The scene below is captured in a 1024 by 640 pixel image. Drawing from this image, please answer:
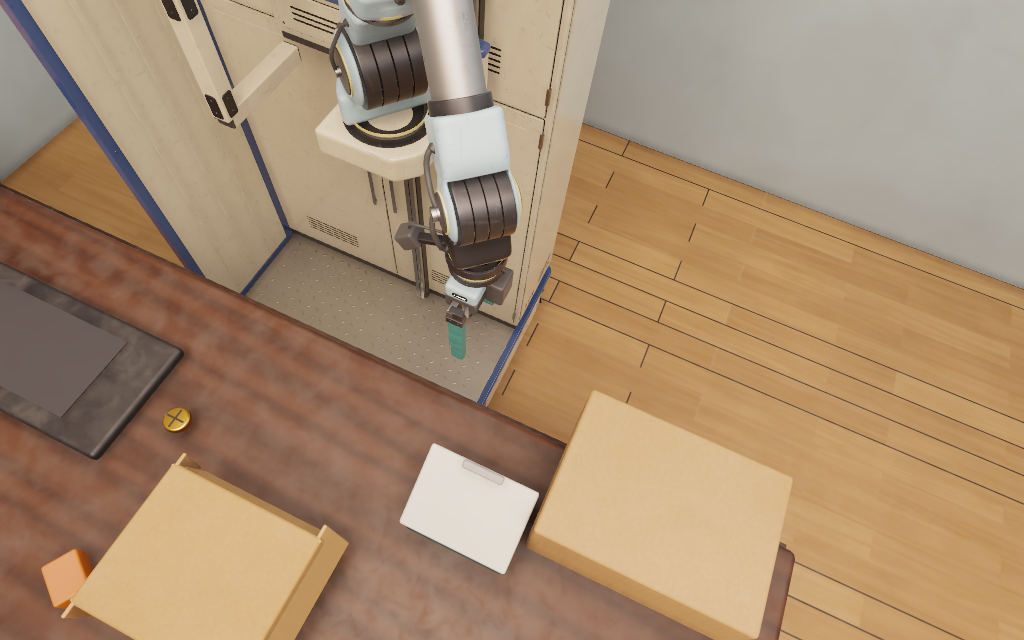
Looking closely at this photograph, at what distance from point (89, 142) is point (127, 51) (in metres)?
1.357

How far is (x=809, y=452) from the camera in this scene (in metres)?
1.808

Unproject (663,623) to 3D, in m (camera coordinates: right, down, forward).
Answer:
(0.213, 0.426, 0.862)

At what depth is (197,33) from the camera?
0.841 metres

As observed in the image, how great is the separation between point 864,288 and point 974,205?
40.7cm

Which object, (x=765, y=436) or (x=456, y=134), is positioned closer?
(x=456, y=134)

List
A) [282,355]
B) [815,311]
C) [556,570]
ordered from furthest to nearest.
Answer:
[815,311] → [282,355] → [556,570]

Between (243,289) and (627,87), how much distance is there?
145.5 centimetres

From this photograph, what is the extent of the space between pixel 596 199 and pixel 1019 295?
59.48 inches

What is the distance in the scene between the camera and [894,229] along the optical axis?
7.182ft

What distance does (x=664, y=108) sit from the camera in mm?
2190

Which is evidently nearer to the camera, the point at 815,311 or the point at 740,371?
the point at 740,371

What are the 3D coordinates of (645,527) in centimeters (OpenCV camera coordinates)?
(17.3, 26.9, 79.6)

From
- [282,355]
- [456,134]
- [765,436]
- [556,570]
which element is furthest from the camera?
[765,436]

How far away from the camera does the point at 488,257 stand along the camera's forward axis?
643mm

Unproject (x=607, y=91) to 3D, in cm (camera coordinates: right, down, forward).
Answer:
(34.7, -83.1, 223.5)

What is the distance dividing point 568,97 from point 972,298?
1.837 metres

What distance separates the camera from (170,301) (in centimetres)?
104.8

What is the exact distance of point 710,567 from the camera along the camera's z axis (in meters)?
0.778

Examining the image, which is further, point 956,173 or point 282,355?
point 956,173

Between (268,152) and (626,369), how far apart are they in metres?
1.174

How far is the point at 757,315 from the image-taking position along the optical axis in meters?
2.027

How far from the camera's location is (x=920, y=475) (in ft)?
5.903
